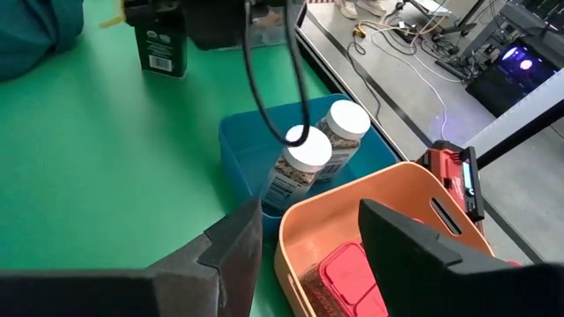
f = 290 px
Input: aligned with the blue bin near (251, 150) within 37 millimetres? (Y/N)
Output: N
Input: Please estimate how far the green cloth near (41, 23) lies ahead of the gripper tips along its pointing axis.
Output: 286 millimetres
Input: how much further does the gripper need to advance to be level with the orange bin near (320, 220)
Output: 179 millimetres
Input: Could you tell me the side and height adjustment to line the gripper up with the orange bin near (320, 220)?
Output: 26 millimetres right / 119 millimetres down
Input: The blue bin near (251, 150) — how far ahead of the fingertips along the approach axis?
Output: 253 millimetres
